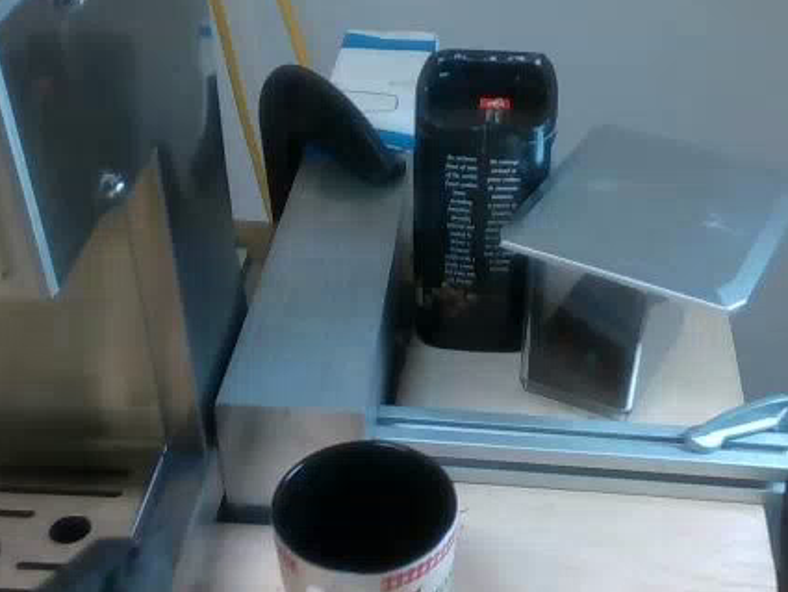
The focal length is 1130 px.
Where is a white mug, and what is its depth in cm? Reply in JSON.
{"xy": [362, 514], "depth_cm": 54.5}
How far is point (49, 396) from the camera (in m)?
0.58
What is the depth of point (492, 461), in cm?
64.7
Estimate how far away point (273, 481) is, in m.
0.61
